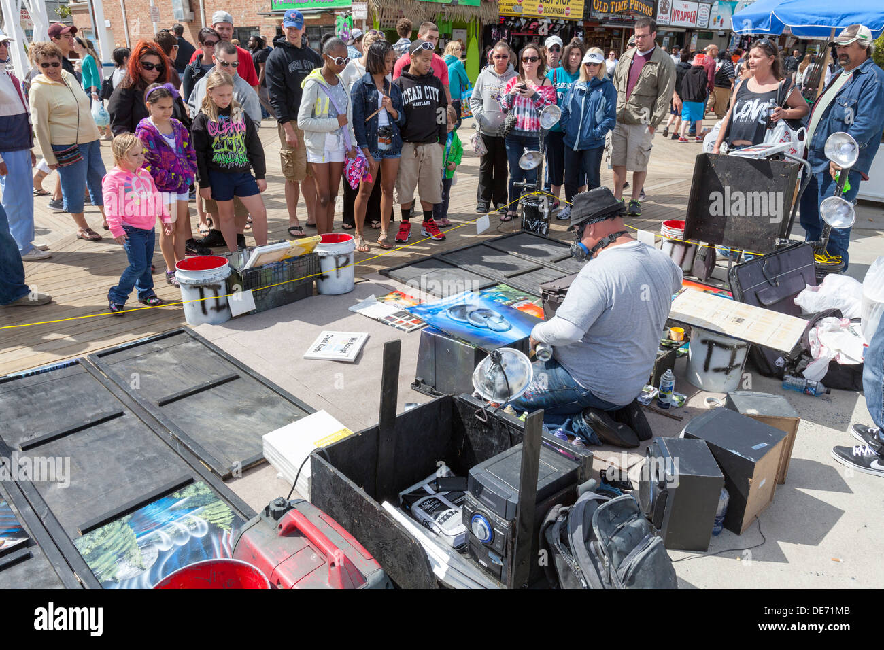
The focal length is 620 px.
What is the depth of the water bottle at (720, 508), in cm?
288.7
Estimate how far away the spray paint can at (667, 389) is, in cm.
395.3
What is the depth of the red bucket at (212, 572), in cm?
207.6
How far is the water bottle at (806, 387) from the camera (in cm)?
420.7
